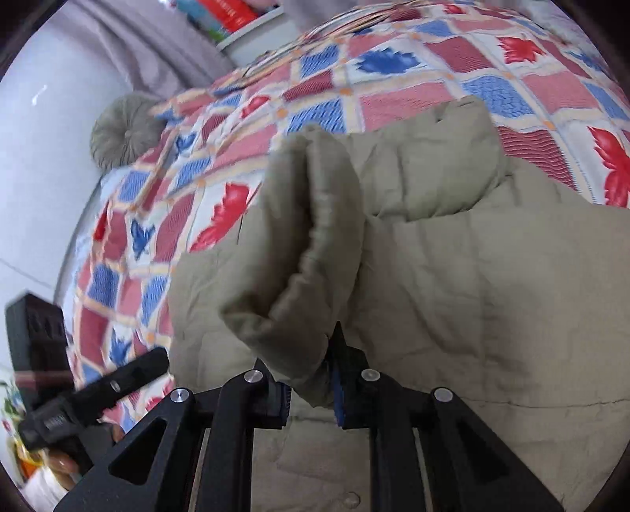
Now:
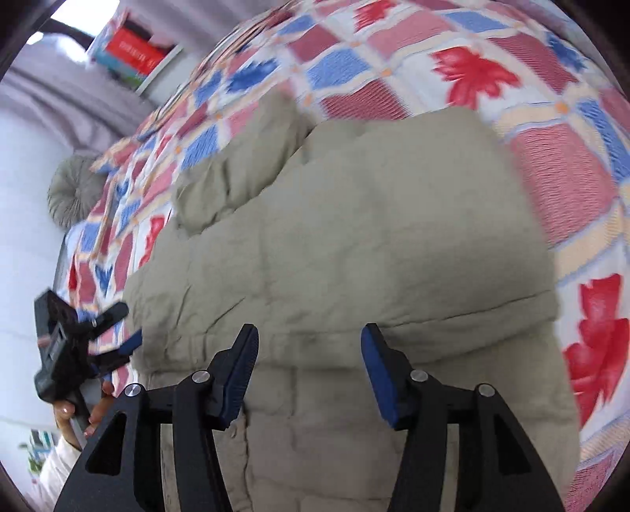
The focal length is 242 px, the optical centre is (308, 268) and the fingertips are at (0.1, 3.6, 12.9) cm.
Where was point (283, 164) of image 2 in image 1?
[485, 193]
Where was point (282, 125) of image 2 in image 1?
[493, 146]
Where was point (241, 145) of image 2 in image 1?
[437, 143]
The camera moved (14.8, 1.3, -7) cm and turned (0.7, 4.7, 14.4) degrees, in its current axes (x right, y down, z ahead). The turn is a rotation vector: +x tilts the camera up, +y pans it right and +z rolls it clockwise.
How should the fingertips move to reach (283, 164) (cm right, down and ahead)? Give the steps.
Match in image 1: (485, 193)
Lens distortion: too large to triangulate
Depth by eye ≈ 24.7 cm
Right of the camera ≈ -2.7 cm
Down from the camera ≈ -11.3 cm
Offset = (right, down, depth) − fingertips = (-2.7, -11.3, 24.7) − (0.1, 3.6, 12.9) = (-2.8, -14.9, 11.8) cm
Between the fingers? no
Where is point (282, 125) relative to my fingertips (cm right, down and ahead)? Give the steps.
Match in image 1: (493, 146)
Lens distortion: too large to triangulate
Depth by eye ≈ 23.1 cm
Right of the camera ≈ -2.8 cm
Down from the camera ≈ -15.6 cm
Offset = (right, down, depth) − fingertips = (-2.8, -15.6, 23.1) − (0.1, 3.6, 12.9) = (-2.9, -19.2, 10.2) cm
Between the fingers? no
